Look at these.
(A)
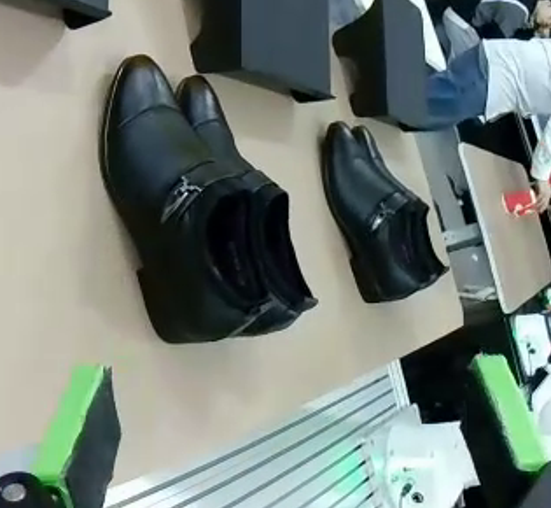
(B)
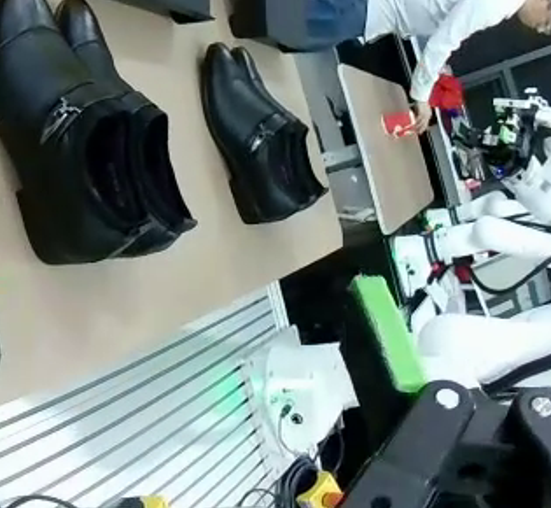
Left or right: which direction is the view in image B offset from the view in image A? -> right
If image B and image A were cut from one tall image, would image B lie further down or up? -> down
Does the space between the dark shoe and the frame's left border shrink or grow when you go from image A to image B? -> shrink
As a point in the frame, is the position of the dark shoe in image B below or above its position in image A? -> above
